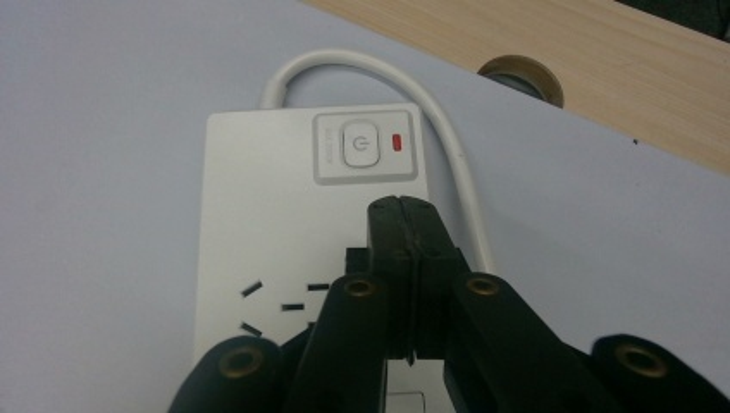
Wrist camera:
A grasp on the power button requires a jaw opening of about 1.4 cm.
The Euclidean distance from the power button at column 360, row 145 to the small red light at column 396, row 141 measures 1.4 cm.
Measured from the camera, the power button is 14.3 cm away.
